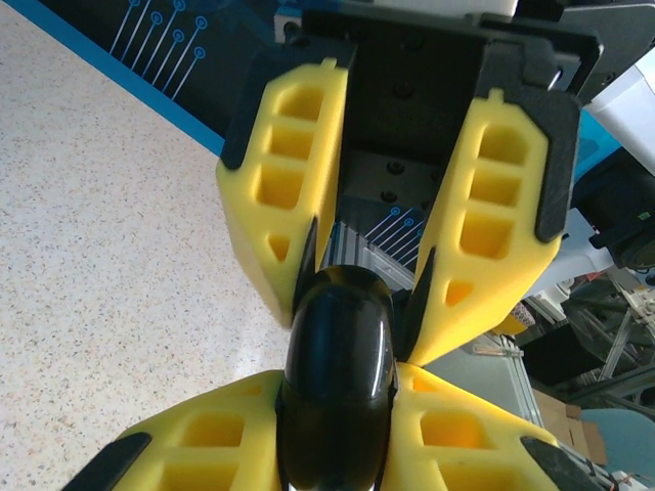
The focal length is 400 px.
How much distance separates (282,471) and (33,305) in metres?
0.365

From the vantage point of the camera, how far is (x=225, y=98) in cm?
65.5

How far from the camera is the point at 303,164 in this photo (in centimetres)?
9.6

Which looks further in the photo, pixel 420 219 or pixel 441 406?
pixel 420 219

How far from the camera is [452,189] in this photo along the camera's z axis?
0.091 meters

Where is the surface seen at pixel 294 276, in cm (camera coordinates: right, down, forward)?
(-0.7, 0.7, 8.7)

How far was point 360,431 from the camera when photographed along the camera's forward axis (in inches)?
2.61

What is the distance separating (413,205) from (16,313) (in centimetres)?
34.8

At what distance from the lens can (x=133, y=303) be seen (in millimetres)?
402

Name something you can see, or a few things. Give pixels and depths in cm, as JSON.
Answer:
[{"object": "glossy black charging case", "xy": [338, 348], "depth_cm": 6.7}]

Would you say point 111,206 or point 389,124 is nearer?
point 389,124

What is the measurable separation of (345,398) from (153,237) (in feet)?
1.482

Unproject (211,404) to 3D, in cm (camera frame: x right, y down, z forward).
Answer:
(-2.1, 2.9, 7.2)

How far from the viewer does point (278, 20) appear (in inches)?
5.00

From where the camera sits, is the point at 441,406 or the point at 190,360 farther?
the point at 190,360

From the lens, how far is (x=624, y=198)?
35.8cm

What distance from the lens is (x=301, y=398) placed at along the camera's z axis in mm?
67

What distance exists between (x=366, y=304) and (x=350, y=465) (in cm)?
2.8
